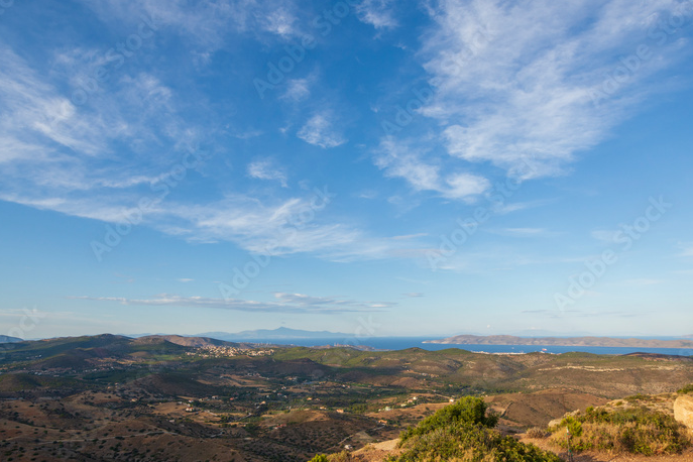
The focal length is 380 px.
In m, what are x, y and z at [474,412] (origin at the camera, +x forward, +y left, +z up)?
(17.01, -6.15, -8.78)

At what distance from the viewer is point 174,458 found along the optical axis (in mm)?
41819

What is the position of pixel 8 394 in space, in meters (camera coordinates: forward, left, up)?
(76.16, 64.39, -32.78)

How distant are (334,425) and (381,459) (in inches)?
2109

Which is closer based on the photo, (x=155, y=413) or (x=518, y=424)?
(x=518, y=424)

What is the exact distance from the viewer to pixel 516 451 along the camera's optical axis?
380 inches

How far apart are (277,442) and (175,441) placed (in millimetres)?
13603

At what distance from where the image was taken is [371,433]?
185 ft

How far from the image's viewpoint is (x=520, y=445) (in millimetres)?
10365

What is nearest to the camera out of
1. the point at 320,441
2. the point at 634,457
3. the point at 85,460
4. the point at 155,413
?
the point at 634,457

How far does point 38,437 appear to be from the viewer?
4381 centimetres

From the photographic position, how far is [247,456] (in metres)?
42.1

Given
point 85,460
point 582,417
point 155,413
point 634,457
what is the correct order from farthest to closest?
1. point 155,413
2. point 85,460
3. point 582,417
4. point 634,457

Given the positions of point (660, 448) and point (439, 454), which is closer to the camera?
point (439, 454)

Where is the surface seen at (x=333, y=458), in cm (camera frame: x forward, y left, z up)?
(1667, 46, -1052)

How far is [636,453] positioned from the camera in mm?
13409

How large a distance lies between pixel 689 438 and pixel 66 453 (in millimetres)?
49441

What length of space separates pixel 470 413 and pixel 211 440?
41310 mm

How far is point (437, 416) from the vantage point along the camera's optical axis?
57.7 ft

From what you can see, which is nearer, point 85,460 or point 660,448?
point 660,448

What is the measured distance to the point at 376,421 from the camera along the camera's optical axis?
69.3 m

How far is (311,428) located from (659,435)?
188ft

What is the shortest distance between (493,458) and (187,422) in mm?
68509
